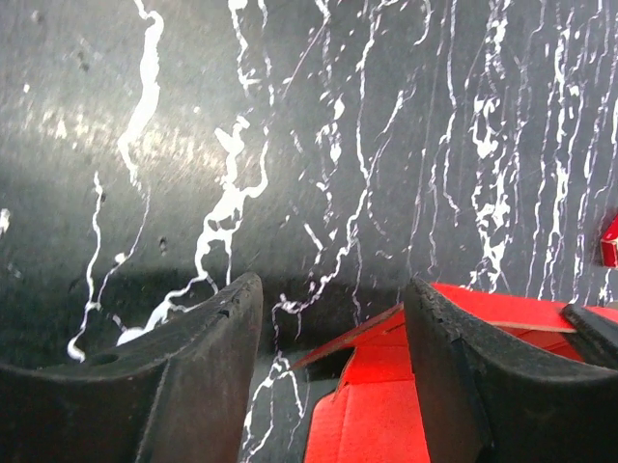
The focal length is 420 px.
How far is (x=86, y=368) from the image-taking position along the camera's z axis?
0.071 metres

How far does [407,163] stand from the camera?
246 millimetres

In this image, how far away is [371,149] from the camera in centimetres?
22.8

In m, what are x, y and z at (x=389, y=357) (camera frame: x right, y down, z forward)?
(0.045, 0.070, 0.228)

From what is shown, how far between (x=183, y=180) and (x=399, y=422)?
0.654ft

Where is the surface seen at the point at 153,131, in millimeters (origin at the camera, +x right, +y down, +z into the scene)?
(-59, -38, 164)

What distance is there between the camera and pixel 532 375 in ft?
0.192

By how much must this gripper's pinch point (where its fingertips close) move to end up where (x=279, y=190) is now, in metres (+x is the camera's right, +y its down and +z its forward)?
(-0.022, -0.038, 0.049)

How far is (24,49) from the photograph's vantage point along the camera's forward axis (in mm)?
140

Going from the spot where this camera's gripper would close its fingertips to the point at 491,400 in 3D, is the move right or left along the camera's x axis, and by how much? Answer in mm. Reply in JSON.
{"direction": "right", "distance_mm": 21}

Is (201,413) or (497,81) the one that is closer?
(201,413)

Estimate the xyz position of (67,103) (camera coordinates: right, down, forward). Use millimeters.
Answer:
(-82, -44, 147)

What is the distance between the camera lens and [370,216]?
0.233 m

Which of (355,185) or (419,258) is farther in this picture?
(419,258)

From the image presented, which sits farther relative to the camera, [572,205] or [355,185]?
[572,205]

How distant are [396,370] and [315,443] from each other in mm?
61

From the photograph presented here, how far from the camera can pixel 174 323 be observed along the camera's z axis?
10.1 centimetres

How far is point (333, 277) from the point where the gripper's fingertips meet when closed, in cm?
7.3

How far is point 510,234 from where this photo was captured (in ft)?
1.053

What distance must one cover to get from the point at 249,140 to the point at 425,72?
0.414ft

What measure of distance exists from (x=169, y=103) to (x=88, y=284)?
2.92 inches

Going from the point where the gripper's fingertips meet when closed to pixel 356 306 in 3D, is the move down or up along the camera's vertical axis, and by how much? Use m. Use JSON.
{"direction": "down", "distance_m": 0.023}

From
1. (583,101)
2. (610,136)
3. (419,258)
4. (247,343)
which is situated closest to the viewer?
(247,343)

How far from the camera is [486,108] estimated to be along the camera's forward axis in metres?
0.286

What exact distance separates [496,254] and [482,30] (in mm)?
161

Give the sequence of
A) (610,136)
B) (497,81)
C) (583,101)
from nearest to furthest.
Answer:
1. (497,81)
2. (583,101)
3. (610,136)

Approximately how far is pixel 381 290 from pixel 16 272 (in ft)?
0.567
